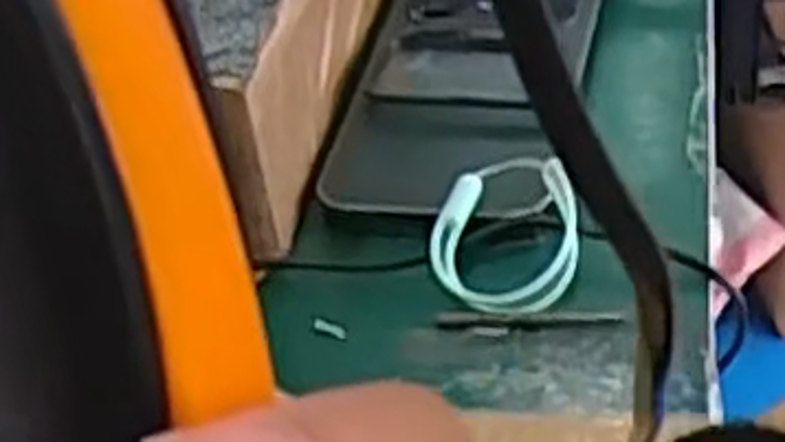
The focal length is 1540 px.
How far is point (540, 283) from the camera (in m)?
0.499
